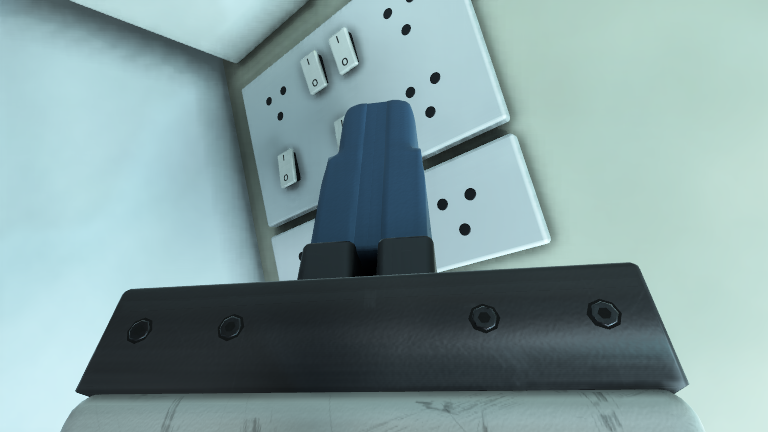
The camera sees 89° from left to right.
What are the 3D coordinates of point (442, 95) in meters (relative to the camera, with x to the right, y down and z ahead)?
(0.042, -0.087, 0.281)

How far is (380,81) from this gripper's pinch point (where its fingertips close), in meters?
0.202

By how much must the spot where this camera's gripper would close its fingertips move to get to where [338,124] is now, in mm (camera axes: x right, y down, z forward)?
(-39, -55, 199)

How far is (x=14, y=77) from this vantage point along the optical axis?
289 mm

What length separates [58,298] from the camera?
27.0cm

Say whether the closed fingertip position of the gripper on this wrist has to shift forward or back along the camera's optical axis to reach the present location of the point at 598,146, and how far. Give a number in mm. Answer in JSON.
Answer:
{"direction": "forward", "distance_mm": 106}

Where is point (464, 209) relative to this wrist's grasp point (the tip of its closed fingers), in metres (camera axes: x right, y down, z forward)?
(0.055, 0.018, 0.141)

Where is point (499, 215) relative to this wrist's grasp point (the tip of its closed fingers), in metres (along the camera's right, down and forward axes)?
(0.075, 0.022, 0.127)

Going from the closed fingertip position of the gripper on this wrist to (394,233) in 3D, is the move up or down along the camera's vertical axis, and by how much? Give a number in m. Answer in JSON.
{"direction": "down", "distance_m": 0.026}

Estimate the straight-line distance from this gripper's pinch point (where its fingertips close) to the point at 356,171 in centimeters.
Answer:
3.6

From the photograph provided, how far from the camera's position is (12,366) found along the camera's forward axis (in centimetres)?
24.2

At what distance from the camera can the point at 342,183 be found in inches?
3.72

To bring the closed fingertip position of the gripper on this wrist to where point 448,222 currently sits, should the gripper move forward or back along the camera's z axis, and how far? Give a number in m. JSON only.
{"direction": "forward", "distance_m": 0.148}

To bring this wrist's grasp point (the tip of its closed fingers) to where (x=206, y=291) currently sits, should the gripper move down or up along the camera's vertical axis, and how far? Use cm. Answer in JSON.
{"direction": "down", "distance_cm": 3.6}

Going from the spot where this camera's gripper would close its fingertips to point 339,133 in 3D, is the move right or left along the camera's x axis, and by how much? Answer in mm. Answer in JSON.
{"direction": "left", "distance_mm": 38}

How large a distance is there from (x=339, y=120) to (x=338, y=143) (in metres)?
0.020

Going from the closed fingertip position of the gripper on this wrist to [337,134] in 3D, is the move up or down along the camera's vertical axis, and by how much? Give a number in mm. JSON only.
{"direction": "up", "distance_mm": 46}

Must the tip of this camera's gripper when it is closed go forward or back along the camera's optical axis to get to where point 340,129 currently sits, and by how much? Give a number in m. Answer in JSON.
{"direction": "forward", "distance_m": 0.197}
